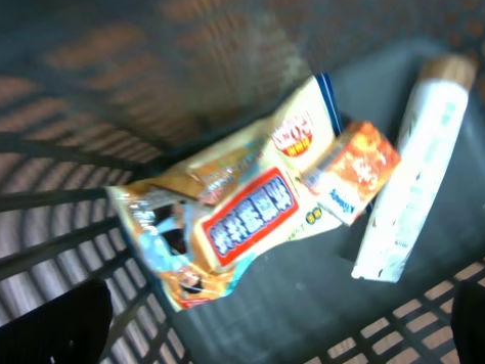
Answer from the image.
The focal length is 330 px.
**Question:** Scanning the camera image from right to left, does the orange-and-white packet located at [347, 178] show up later than the gripper?
[a] yes
[b] no
**Answer:** [b] no

**Question:** In a per-half count of items, which half's total, left or right, does the white printed tube add to?
[a] left
[b] right
**Answer:** [b] right

**Question:** To pan the camera from the orange-and-white packet located at [347, 178] toward the white printed tube, which way should it not turn, left or right?
[a] left
[b] right
**Answer:** [a] left

